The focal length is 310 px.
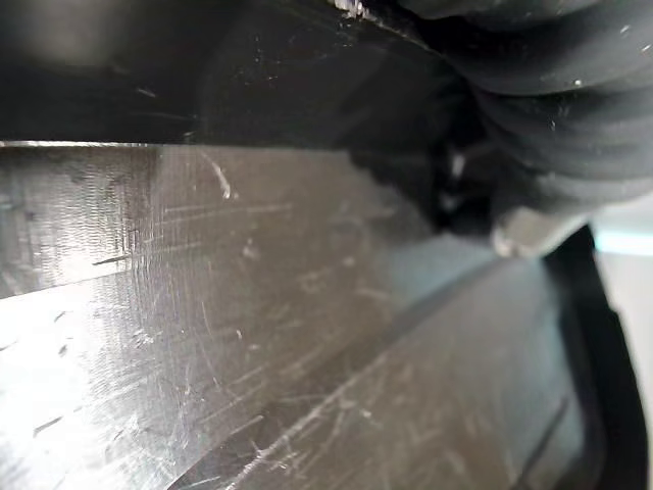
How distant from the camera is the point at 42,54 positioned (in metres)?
0.044

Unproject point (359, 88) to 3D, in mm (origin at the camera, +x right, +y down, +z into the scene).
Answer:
(6, -40, 74)

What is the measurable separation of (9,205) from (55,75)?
0.070ft

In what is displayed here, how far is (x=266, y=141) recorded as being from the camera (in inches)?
3.04

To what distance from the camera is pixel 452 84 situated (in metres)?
0.085

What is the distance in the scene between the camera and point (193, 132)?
0.065m

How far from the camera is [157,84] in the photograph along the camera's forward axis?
0.054 metres

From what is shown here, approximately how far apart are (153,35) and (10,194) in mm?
33

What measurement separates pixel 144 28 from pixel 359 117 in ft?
0.171

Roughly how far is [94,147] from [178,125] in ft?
0.050

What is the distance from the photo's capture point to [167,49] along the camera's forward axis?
0.165 feet

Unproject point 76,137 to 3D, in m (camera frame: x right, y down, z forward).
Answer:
(-0.044, -0.020, 0.052)

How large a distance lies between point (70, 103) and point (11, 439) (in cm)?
5.6

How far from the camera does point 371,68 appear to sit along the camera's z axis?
7.0cm

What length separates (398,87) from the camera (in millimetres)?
79

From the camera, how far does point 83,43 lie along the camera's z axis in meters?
0.045

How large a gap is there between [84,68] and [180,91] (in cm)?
1.4

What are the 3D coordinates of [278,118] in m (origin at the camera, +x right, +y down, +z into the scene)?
(-0.014, -0.032, 0.073)
